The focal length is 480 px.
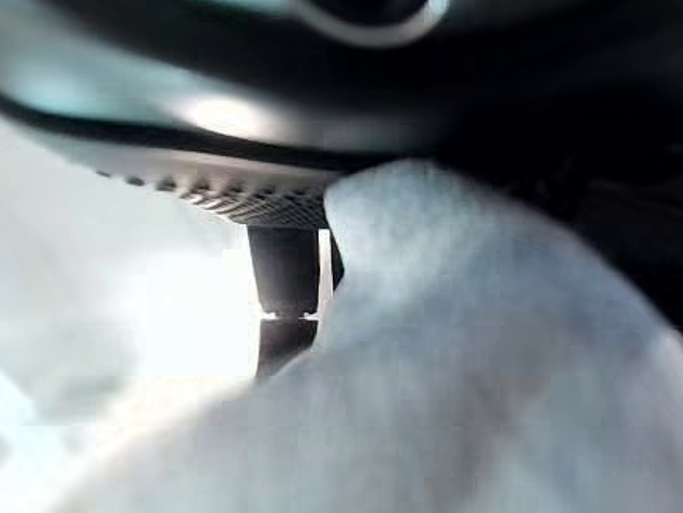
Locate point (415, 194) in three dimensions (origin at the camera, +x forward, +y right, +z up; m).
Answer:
(0.064, 0.010, 0.008)

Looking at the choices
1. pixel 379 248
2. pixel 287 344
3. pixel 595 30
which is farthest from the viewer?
pixel 287 344

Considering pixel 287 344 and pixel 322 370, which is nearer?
pixel 322 370

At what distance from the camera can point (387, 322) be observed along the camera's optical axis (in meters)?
0.061

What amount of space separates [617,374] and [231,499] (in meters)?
0.046

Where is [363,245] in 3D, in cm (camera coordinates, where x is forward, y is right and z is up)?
(6.9, 0.3, 0.1)

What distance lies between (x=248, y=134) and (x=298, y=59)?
0.58 inches

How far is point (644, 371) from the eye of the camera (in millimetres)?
47

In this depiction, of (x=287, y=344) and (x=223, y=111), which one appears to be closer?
(x=223, y=111)

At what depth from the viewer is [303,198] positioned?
0.082 m

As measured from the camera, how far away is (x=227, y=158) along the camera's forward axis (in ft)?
0.218

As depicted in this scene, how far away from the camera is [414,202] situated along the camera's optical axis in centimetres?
6.4

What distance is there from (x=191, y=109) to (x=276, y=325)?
0.246 ft

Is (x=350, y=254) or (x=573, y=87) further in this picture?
(x=350, y=254)

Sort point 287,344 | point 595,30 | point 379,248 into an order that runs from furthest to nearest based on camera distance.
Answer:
1. point 287,344
2. point 379,248
3. point 595,30

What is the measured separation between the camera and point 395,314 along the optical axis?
0.061 m

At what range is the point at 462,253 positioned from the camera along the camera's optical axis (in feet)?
0.197

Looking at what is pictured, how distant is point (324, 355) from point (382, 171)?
27mm

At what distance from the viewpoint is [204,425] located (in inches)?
2.47

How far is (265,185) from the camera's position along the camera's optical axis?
0.248 ft

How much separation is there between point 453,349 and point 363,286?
0.018m

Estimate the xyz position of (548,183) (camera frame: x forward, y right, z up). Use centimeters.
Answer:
(6.2, 2.7, 1.0)
